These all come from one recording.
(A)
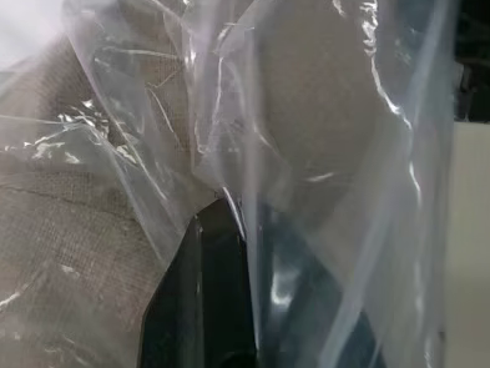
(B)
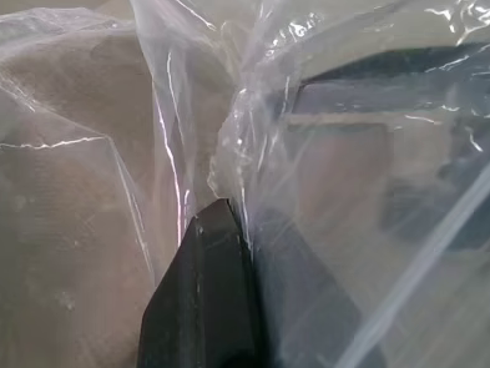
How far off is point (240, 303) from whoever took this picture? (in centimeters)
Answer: 6.7
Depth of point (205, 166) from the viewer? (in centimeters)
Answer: 10.3
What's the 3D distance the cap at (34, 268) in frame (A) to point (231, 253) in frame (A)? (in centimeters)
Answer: 4.9
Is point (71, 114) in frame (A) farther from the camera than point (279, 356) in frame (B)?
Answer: yes
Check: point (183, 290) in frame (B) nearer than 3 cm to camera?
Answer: no
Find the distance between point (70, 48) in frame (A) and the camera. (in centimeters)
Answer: 12.7
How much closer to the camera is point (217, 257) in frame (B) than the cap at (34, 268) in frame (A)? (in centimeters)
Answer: 2.6
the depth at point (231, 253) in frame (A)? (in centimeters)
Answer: 7.5
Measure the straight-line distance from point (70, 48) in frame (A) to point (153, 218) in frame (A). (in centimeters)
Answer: 5.8
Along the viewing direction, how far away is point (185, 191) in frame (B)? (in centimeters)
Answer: 10.1
